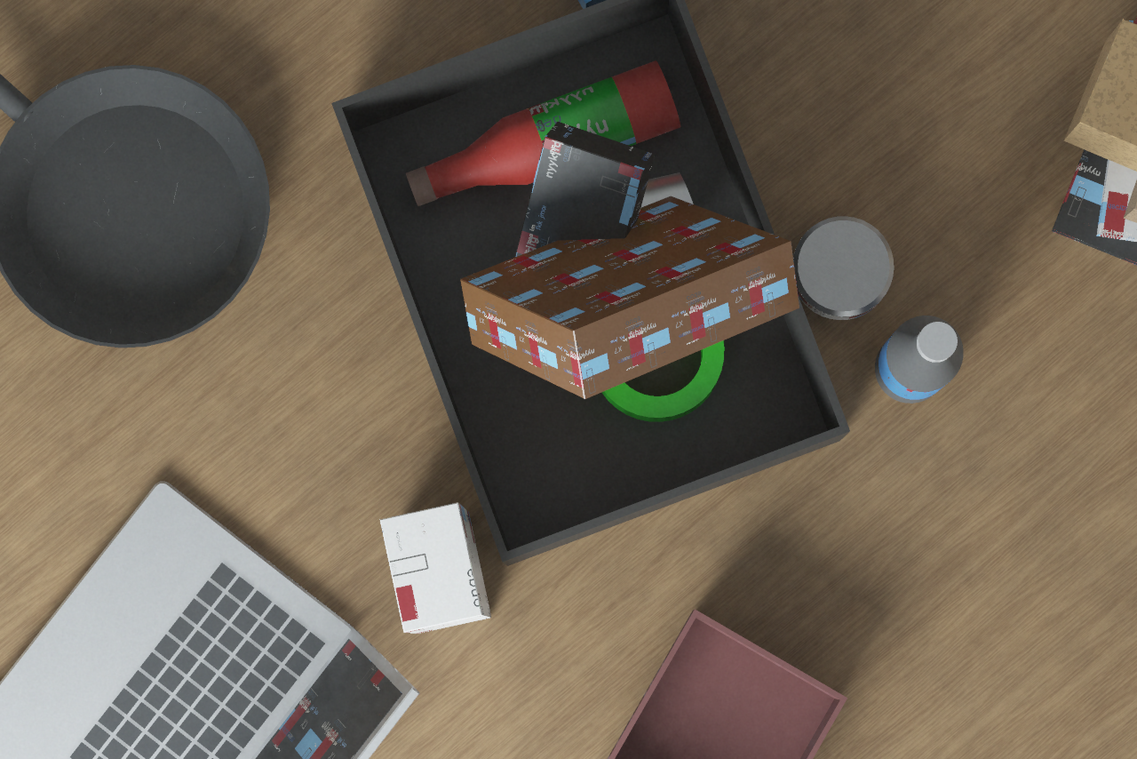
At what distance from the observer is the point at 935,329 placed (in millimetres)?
2391

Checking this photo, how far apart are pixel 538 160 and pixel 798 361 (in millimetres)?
278

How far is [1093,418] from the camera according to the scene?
261.4 centimetres

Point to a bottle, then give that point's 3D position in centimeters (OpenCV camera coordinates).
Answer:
(918,359), at (27.5, -1.6, 242.8)

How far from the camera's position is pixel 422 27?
8.702 feet

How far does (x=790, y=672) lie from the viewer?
8.472ft

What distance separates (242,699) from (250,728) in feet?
0.08

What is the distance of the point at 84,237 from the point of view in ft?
8.65

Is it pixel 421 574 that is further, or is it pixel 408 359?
pixel 408 359

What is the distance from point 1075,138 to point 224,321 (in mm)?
734

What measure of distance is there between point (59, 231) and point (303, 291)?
214mm

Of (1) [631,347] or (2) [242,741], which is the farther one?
(2) [242,741]

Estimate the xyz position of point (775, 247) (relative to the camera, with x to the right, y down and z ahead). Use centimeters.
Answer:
(16.3, -10.4, 242.9)

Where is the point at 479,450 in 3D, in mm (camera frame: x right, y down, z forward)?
(-76, 60, 2617)

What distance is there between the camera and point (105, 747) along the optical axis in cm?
259.2

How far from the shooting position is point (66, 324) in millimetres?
2598

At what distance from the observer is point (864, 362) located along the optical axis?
262.1cm

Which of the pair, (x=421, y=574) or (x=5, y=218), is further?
(x=5, y=218)
